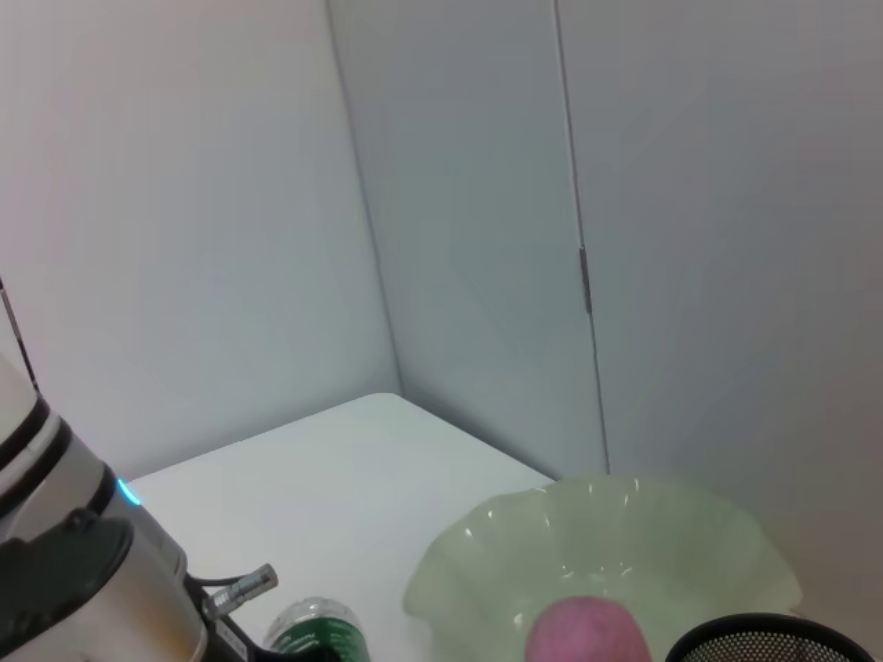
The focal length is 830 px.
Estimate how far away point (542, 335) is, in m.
0.655
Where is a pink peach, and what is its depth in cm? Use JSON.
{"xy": [589, 635], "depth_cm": 42.6}
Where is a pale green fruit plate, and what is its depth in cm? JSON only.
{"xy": [607, 552], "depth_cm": 56.1}
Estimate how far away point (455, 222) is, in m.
0.727
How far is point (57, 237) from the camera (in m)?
0.773
